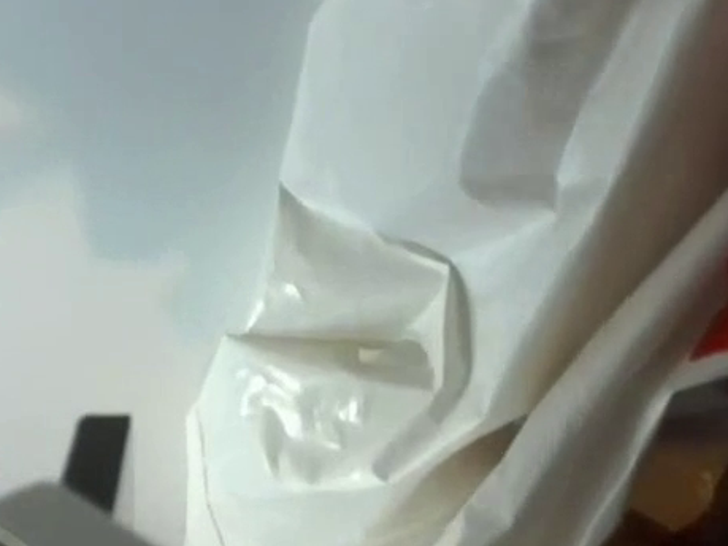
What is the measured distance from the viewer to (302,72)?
0.679ft

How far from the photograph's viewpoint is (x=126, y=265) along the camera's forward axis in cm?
24.0

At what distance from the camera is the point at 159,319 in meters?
0.25

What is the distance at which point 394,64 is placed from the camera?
190mm

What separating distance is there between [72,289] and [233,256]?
0.04 m

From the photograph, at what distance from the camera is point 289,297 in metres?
0.22

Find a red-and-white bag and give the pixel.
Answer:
[684, 83]

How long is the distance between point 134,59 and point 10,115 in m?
0.03

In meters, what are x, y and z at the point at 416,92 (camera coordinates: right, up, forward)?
(0.008, 0.029, 0.188)

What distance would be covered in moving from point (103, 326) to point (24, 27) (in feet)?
0.24

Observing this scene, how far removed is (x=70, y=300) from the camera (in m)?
0.25

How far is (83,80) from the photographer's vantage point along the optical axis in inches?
8.33

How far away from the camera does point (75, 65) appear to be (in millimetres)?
210

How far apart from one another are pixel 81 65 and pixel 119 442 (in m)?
0.09

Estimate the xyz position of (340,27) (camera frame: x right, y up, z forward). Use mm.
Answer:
(-4, 41, 196)
